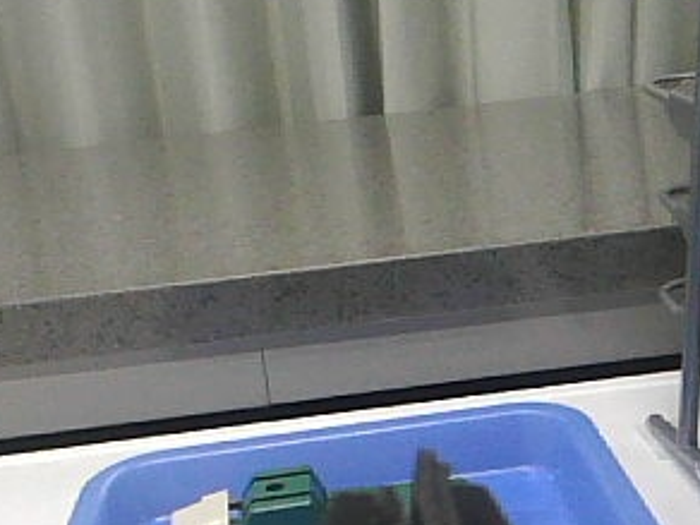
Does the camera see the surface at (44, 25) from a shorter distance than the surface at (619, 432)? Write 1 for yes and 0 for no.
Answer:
0
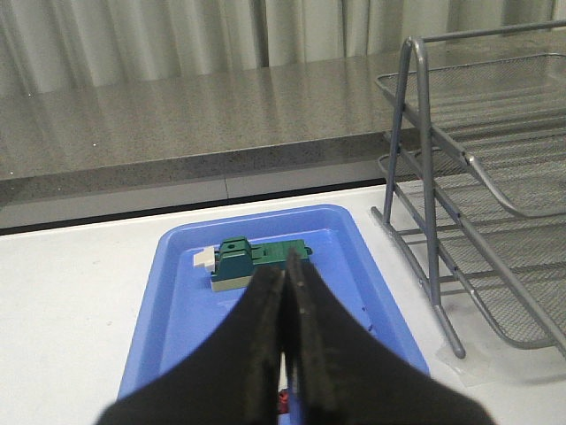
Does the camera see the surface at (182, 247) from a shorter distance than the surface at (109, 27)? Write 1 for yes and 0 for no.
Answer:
1
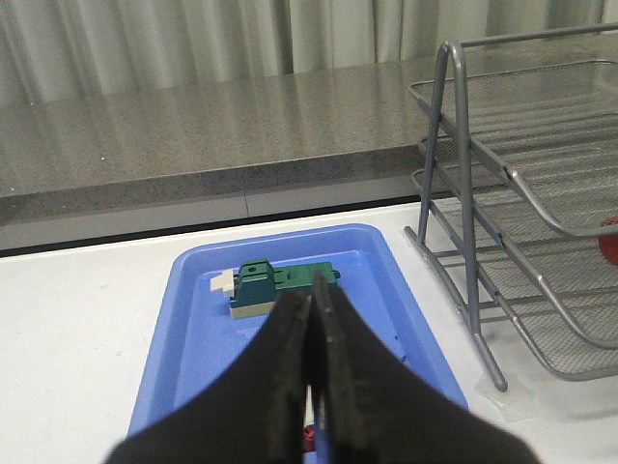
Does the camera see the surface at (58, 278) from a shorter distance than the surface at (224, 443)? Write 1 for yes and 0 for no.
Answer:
0
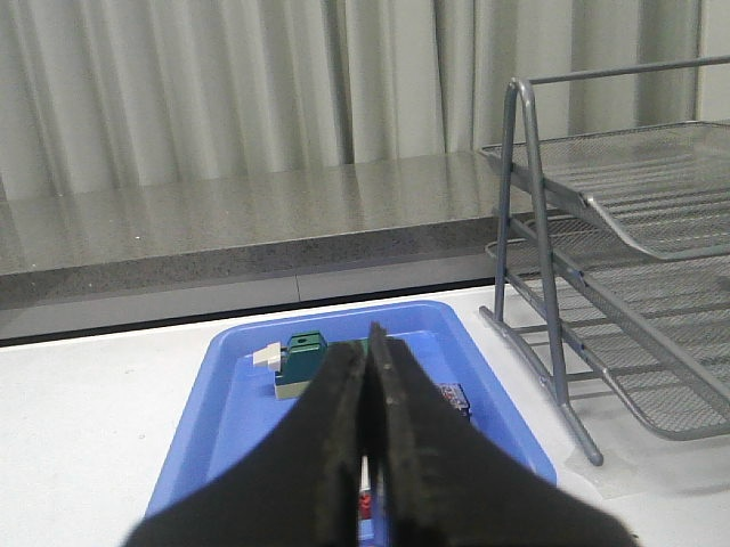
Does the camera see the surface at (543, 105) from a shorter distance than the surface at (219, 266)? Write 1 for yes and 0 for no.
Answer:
0
